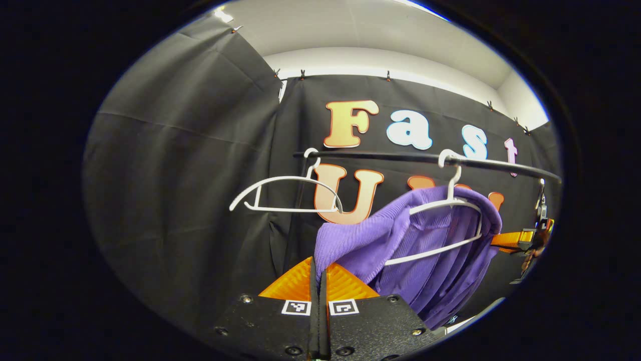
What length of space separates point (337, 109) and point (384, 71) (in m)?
0.492

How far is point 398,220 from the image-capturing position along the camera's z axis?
0.163m

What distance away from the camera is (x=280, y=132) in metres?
0.854

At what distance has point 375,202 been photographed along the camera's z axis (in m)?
0.652

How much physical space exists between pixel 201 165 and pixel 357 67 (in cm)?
109.3

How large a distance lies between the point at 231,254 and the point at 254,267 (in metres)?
0.200

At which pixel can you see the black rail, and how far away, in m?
(391, 156), 0.279 m

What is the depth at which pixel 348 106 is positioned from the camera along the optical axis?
74.5cm

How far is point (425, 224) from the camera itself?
18.0 cm

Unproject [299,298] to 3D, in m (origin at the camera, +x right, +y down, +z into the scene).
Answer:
(-0.012, 0.080, 0.073)

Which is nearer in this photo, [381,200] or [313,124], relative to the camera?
[381,200]

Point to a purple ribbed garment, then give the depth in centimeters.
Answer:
(380, 241), 15.6 centimeters

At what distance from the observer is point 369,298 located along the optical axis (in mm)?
67

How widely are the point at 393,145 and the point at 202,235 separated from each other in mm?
916

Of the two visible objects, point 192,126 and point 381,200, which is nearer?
point 192,126

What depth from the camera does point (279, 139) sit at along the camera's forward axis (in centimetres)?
85.2

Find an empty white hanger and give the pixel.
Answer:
(286,192)

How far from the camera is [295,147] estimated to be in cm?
85.0

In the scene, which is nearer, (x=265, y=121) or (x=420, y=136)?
(x=420, y=136)

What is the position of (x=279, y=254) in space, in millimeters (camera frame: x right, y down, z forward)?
(-238, 478, 831)
